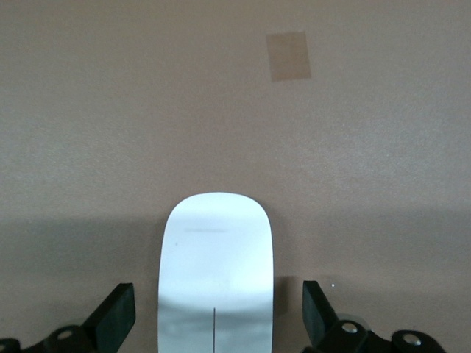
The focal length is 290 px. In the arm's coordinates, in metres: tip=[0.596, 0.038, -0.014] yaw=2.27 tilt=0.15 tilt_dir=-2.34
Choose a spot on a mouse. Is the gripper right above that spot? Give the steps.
Mouse: at (216, 272)
Where the gripper would land: (219, 287)
Offset right in the image ≈ 0.000 m
Offset up in the image ≈ 0.014 m
Image right, in the arm's axes = (cos(yaw), sin(yaw)) = (cos(2.27), sin(2.27)) = (-0.644, 0.765)
Image up, in the arm's axes = (-sin(yaw), cos(yaw)) = (-0.765, -0.644)
Move = offset right · image right + offset up · image up = 0.000 · (-0.644, 0.765) + 0.014 · (-0.765, -0.644) = (-0.011, -0.009) m
Target = tip + move = (0.596, 0.038) + (-0.011, -0.009) = (0.585, 0.029) m
Length of the move = √((-0.011)² + (-0.009)²) = 0.014 m
Lined up (within 0.02 m)? 0.014 < 0.02, so yes
